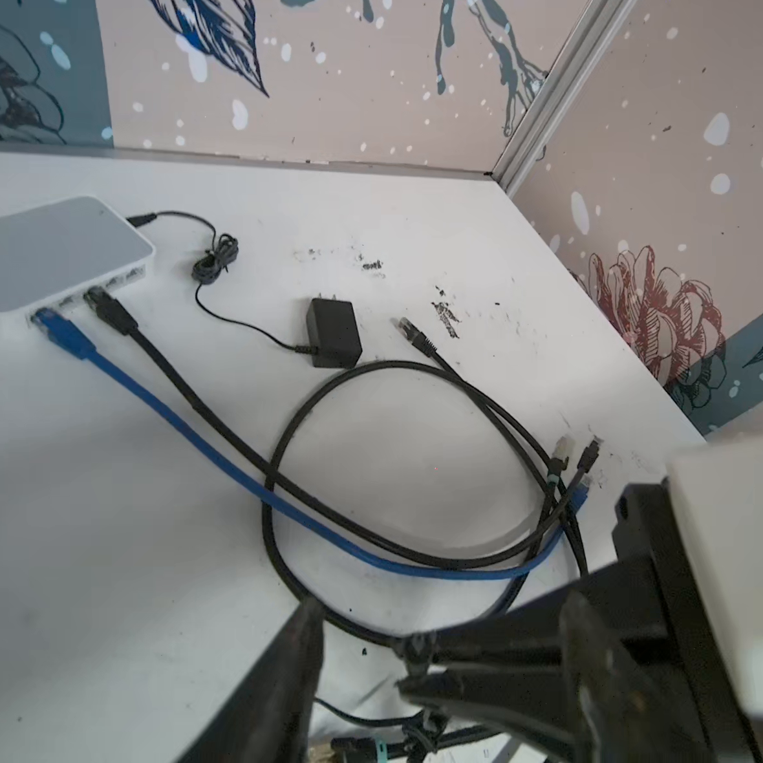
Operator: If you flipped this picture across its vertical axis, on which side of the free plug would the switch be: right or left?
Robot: Right.
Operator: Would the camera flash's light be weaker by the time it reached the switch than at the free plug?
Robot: No.
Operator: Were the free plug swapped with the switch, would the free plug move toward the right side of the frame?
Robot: No.
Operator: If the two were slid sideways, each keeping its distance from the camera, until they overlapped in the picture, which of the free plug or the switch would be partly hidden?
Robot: The free plug.
